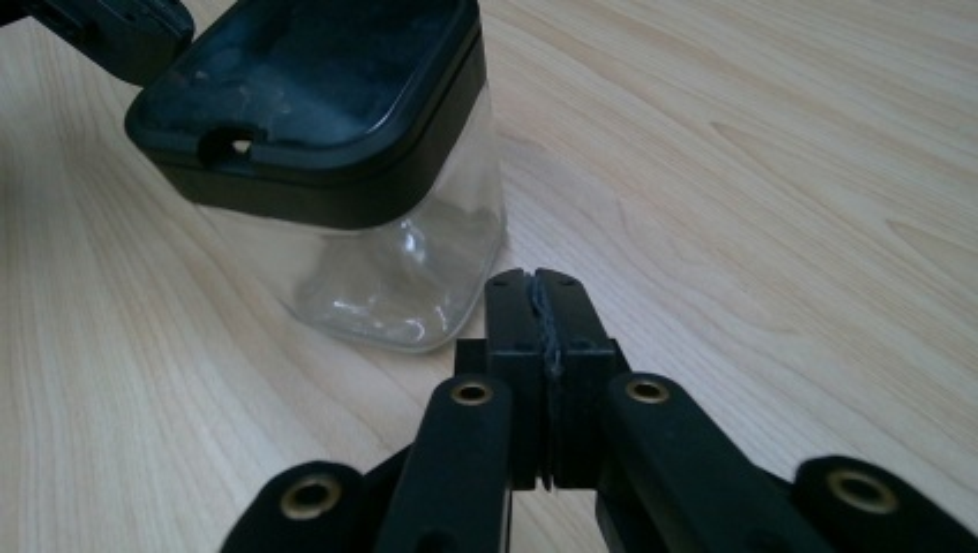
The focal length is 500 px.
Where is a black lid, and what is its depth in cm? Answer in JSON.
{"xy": [296, 123], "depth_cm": 10.6}
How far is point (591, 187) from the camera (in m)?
0.205
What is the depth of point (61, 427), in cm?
17.0
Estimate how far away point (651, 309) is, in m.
0.169
